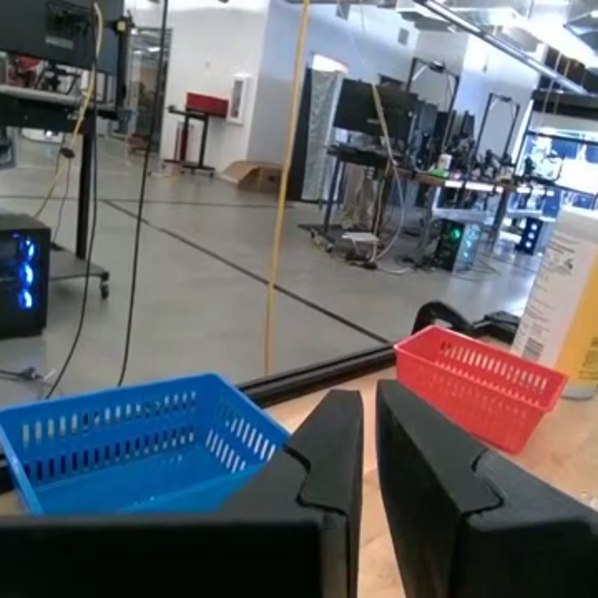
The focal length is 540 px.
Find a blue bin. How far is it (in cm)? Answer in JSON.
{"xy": [137, 434], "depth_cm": 36.7}
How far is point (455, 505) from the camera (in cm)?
6.2
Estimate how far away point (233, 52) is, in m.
5.489
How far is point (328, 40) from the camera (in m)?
5.017
